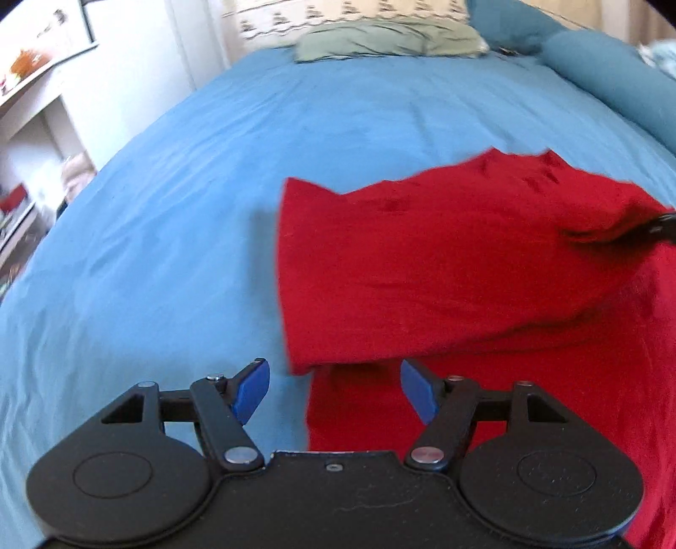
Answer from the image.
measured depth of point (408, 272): 18.5 cm.
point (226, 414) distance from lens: 7.8 cm.
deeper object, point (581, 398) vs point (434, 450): Point (581, 398).
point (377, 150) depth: 32.3 cm.
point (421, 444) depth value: 6.5 cm.
